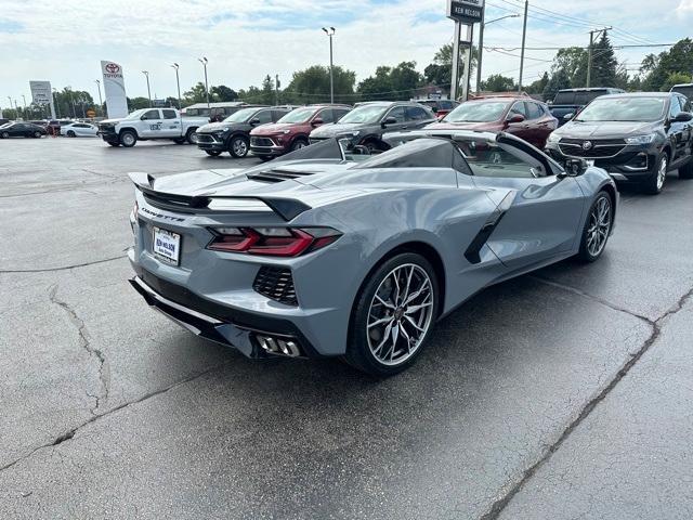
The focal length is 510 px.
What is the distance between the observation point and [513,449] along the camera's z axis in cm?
241

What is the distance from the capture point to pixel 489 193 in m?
3.57

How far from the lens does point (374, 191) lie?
2.88 m

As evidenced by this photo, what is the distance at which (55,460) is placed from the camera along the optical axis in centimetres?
236

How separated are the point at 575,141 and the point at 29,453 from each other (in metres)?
8.67

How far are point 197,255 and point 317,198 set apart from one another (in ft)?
2.23

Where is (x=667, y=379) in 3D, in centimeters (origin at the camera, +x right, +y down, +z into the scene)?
(185, 69, 297)

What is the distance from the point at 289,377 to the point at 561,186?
113 inches

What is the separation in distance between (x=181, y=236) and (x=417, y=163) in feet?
5.12

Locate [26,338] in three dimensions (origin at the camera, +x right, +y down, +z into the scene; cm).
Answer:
(-222, 54, 357)

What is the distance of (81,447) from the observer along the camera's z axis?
245cm

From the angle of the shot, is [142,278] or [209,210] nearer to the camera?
[209,210]

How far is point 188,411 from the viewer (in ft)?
8.98

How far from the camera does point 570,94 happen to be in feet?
61.8

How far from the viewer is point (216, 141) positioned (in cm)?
1678

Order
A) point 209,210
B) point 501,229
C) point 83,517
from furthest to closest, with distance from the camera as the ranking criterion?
1. point 501,229
2. point 209,210
3. point 83,517

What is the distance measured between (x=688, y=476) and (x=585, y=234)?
9.76 feet

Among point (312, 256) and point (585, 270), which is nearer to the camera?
point (312, 256)

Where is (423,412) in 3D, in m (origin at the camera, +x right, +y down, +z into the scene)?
(0.41, 0.80, 2.72)

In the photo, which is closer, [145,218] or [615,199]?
[145,218]

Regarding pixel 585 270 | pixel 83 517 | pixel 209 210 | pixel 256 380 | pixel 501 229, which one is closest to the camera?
pixel 83 517

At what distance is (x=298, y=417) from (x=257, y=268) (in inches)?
32.7

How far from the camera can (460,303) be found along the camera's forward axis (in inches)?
135
